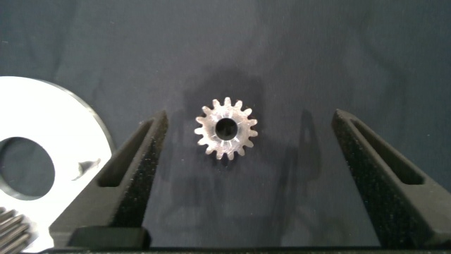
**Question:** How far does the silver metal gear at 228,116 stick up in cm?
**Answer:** As it sits, the silver metal gear at 228,116 is 1.7 cm tall.

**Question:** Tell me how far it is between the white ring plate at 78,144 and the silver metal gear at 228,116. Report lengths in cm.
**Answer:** The vector from the white ring plate at 78,144 to the silver metal gear at 228,116 has a length of 11.4 cm.

